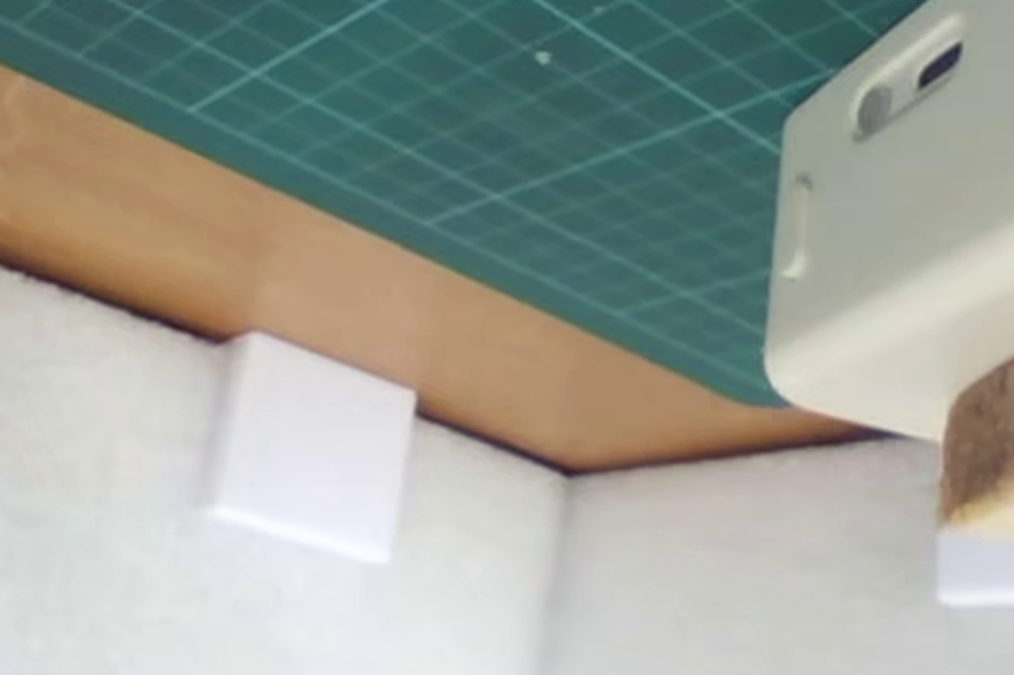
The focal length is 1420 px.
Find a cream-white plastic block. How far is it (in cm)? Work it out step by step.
Location: (314, 420)
Opposite edges: (287, 541), (330, 361)
Size in the image = √((330 − 287)² + (541 − 361)²) = 185 px
True size ≈ 6.6 cm
Distance from the camera = focal length × true size / size in the image = 1420 × 6.6 / 185 = 50.7 cm
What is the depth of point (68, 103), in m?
0.36
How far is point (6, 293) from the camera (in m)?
0.46
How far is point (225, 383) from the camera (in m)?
0.50
